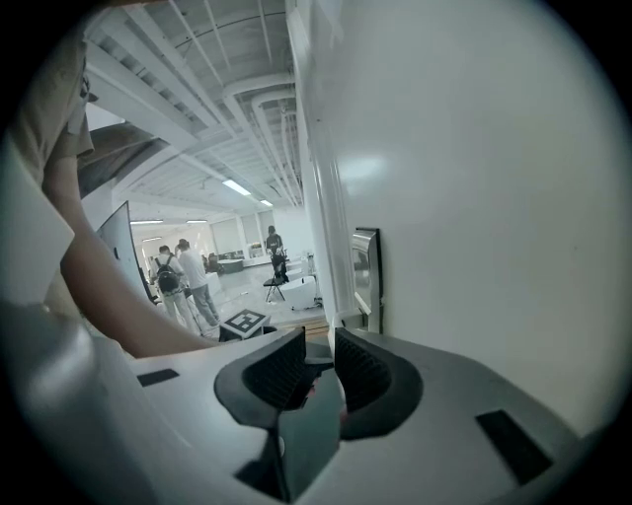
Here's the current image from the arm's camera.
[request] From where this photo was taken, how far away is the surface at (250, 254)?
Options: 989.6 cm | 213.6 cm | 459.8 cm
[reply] 459.8 cm
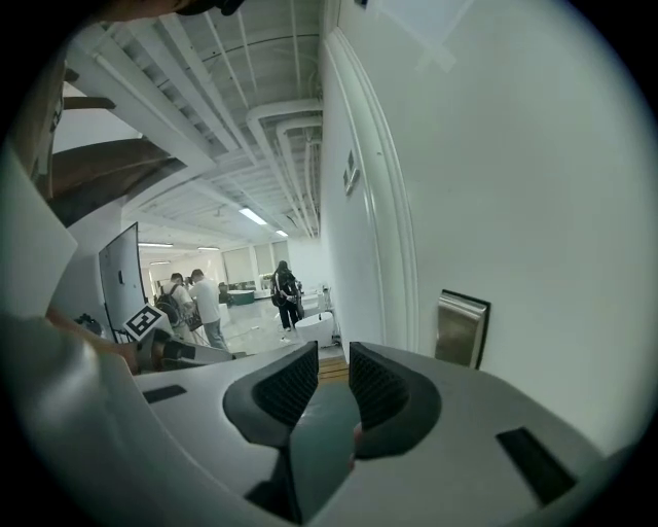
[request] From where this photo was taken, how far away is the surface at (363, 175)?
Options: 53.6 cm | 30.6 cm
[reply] 30.6 cm
